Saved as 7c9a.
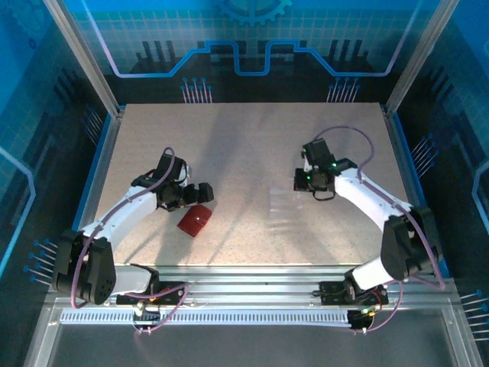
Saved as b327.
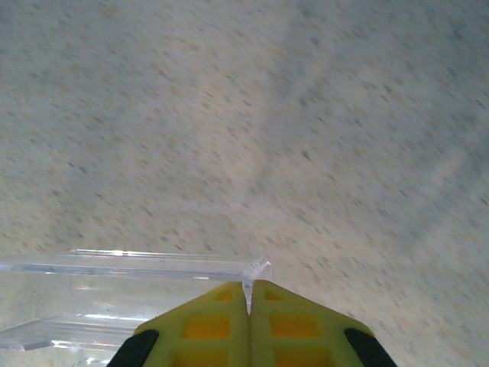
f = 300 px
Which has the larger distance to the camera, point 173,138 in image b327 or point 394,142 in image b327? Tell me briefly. I think point 173,138 in image b327.
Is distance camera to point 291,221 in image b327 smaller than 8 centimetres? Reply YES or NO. NO
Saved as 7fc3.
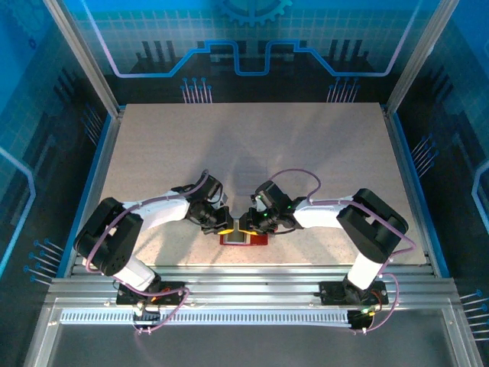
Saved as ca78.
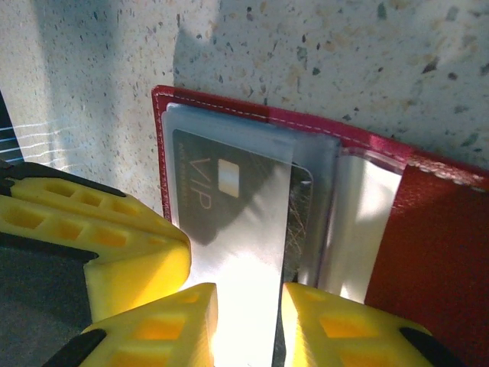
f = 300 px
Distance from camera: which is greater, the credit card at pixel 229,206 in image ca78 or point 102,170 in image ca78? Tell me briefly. Point 102,170 in image ca78 lies farther out.
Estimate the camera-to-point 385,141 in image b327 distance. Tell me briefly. 17 centimetres, roughly.
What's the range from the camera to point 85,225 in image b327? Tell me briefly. Looks like 22 centimetres.
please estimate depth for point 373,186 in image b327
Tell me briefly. Around 17 centimetres.
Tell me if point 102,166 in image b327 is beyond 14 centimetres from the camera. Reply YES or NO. YES
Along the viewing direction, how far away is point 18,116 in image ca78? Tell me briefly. Maybe 39 centimetres.
